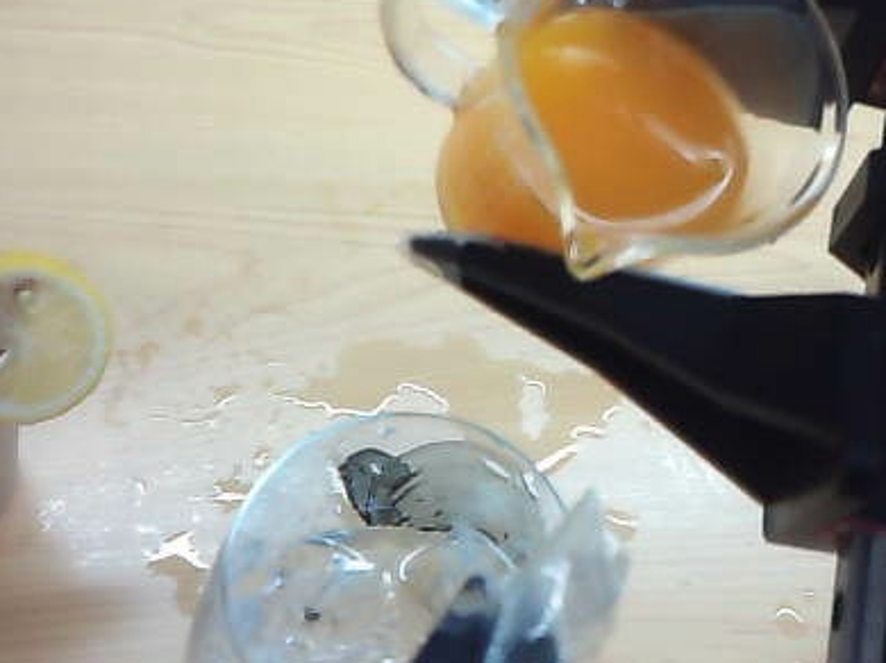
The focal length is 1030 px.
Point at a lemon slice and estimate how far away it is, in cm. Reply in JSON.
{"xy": [23, 305], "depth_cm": 31.2}
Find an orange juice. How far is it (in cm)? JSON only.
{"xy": [634, 112], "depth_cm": 16.7}
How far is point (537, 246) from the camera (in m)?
0.177
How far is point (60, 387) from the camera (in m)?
0.318
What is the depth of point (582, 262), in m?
0.165
